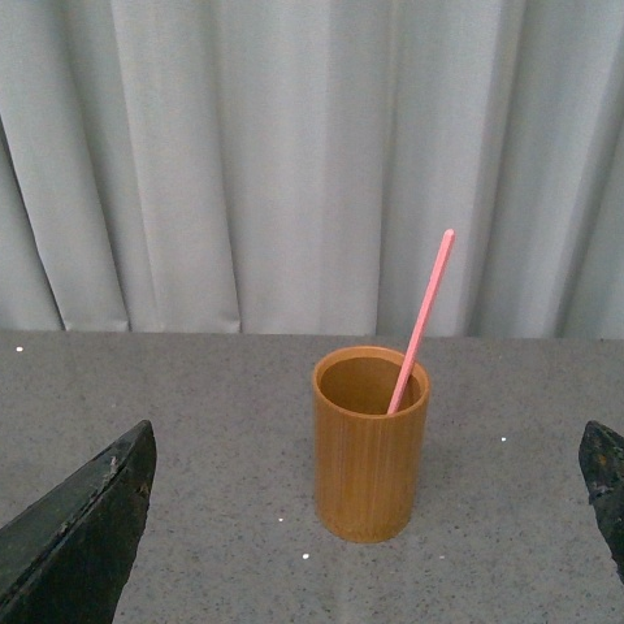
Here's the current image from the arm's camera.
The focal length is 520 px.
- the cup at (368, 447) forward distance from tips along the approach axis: 0.18 m
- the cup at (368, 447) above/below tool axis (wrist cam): down by 0.18 m
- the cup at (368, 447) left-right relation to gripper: right
